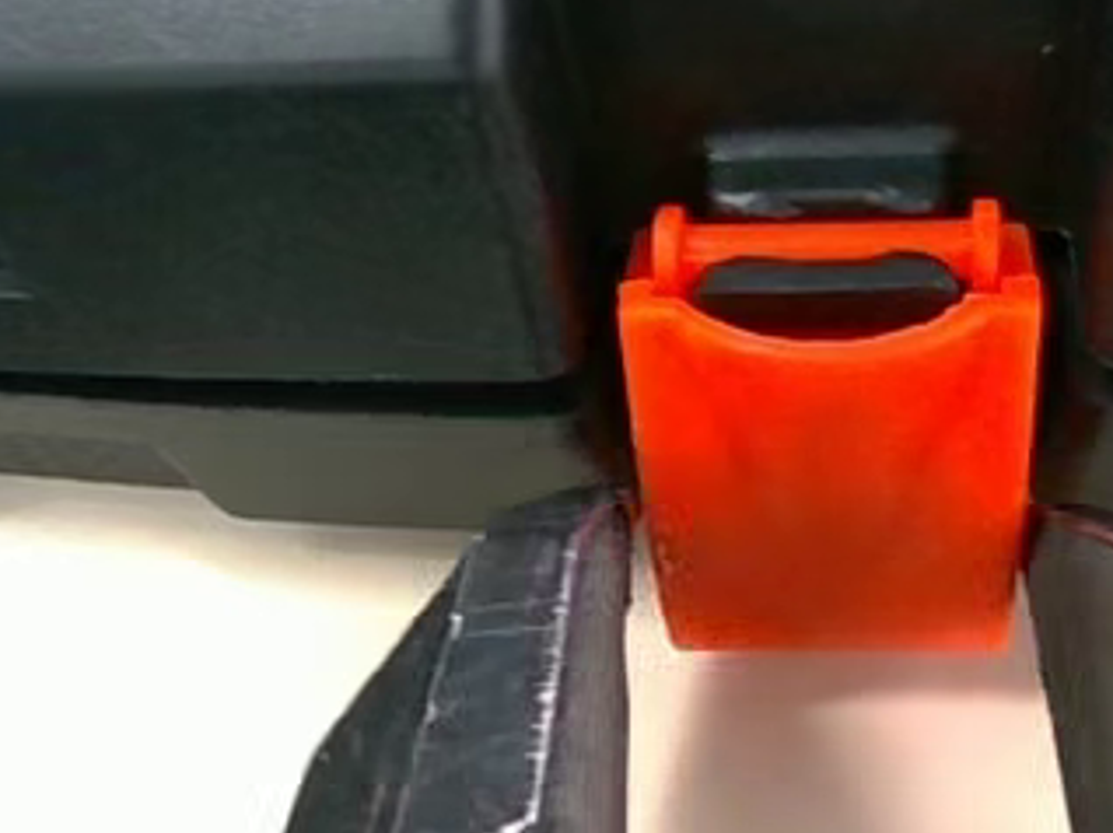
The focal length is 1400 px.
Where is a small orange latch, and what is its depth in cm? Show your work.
Location: (831, 456)
Opposite edges: (628, 425), (1037, 425)
Size in the image = 1037 - 628 = 409 px
Actual size ≈ 2.6 cm
Distance = focal length × actual size / size in the image = 1400 × 2.6 / 409 = 8.9 cm
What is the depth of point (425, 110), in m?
0.077
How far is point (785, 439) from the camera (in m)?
0.089
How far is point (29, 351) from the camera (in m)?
0.098
